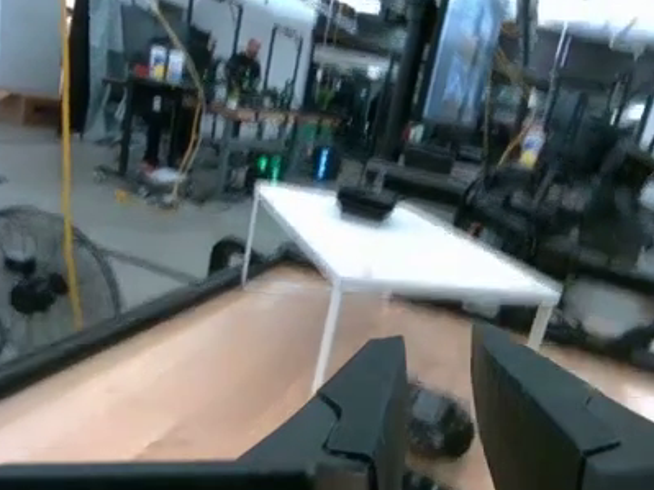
**Camera distance of point [449, 163]?**
46.8 in

**What is the true 3D distance from point [443, 338] to point [90, 423]?**
16.3 in

**How far apart, point to point, are point [387, 171] and point [449, 163]?**
5.6 in

**distance camera point [387, 171]**
47.0 in

